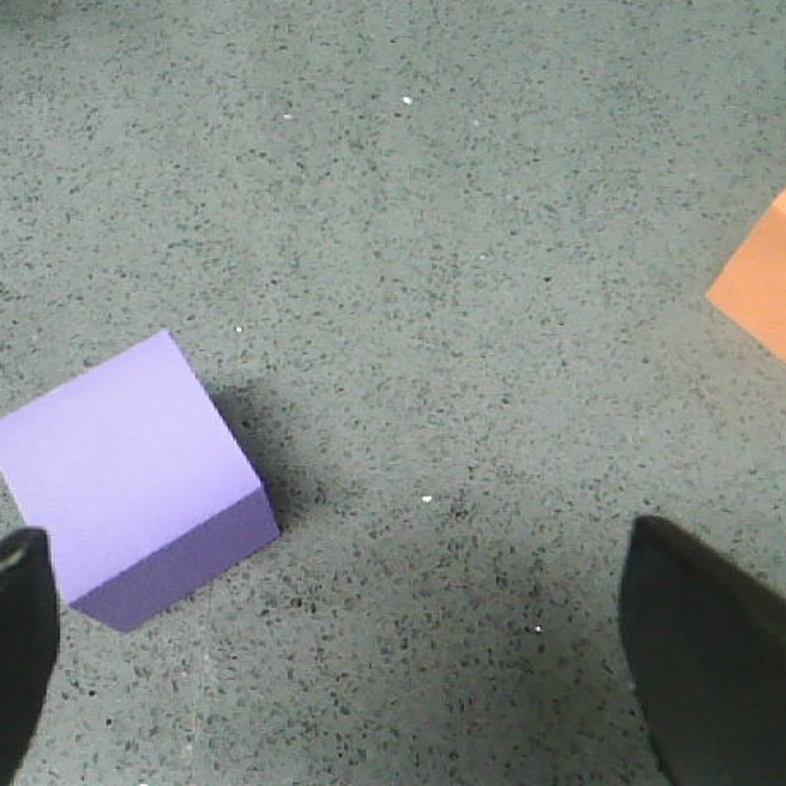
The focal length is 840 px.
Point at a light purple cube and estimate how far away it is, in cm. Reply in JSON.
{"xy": [122, 461], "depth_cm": 24.3}
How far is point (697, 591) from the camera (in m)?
0.10
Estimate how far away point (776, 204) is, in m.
0.28
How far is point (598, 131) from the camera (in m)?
0.36
